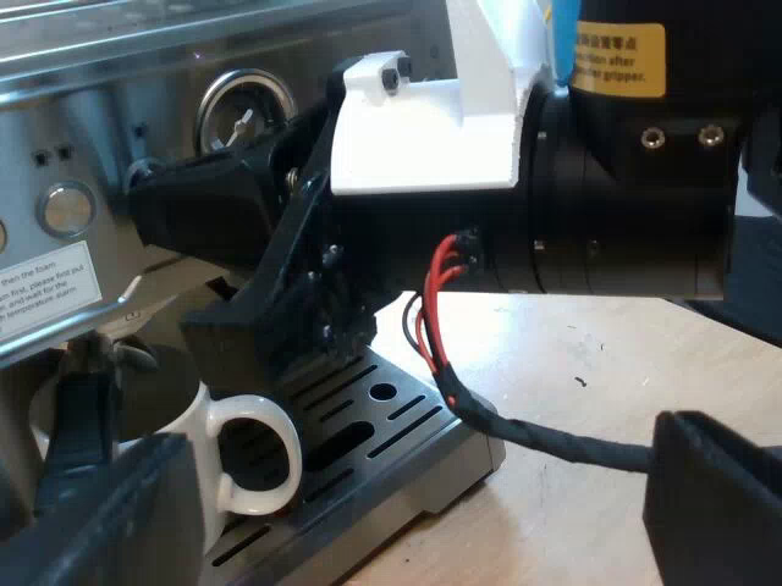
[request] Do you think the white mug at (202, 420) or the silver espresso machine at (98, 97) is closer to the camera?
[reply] silver espresso machine
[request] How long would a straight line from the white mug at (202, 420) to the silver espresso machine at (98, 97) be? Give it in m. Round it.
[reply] 0.17
